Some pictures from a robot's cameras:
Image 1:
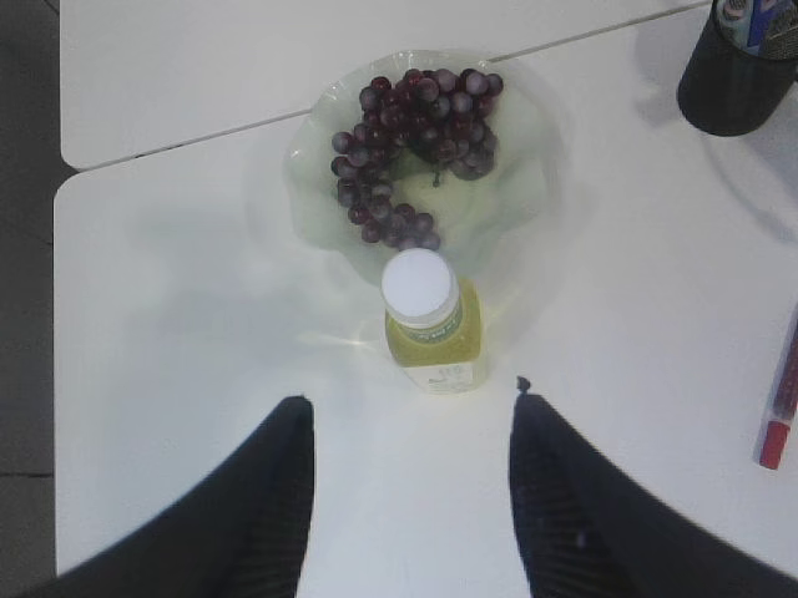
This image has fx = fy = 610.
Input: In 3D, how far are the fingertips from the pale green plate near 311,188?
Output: ~44.2 cm
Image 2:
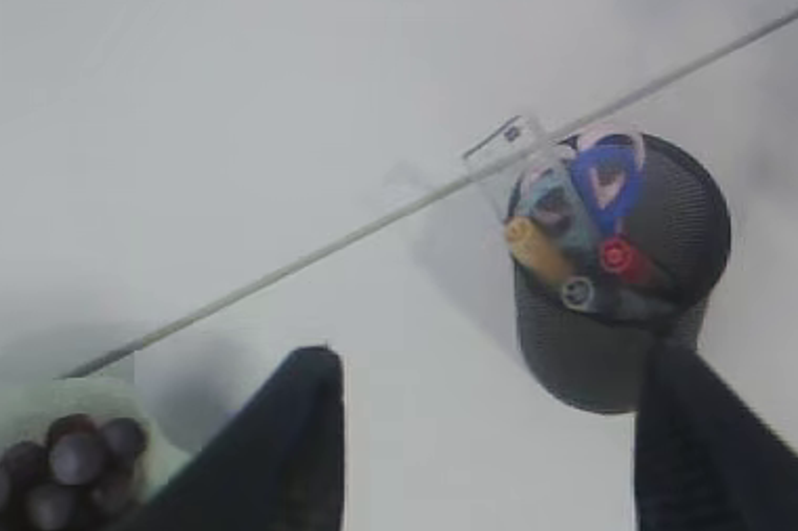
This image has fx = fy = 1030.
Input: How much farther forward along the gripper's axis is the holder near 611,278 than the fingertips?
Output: ~22.7 cm
